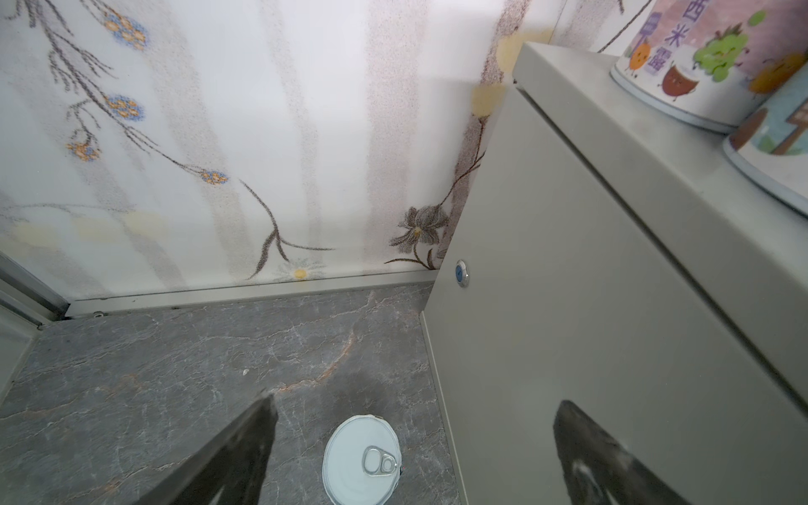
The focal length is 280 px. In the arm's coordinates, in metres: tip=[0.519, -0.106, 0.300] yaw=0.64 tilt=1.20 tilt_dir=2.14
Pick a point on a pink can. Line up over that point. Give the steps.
Pink can: at (362, 459)
Where the gripper would land: (366, 479)
Gap right in the image ≈ -0.006 m
Gap up in the image ≈ 0.014 m
Image right, in the arm's axes = (cos(yaw), sin(yaw)) = (cos(0.64), sin(0.64)) = (0.802, 0.597)
Image up, in the arm's axes = (-sin(yaw), cos(yaw)) = (-0.597, 0.802)
Move = gap right * image right + gap up * image up = -0.006 * (0.802, 0.597) + 0.014 * (-0.597, 0.802) = (-0.013, 0.008) m
New position = tip + move = (0.519, -0.106) + (-0.013, 0.008) = (0.506, -0.098) m
Distance to move = sqrt((-0.013)^2 + 0.008^2) = 0.015 m
Lined up before the move (within 0.02 m)? 0.015 < 0.02, so yes
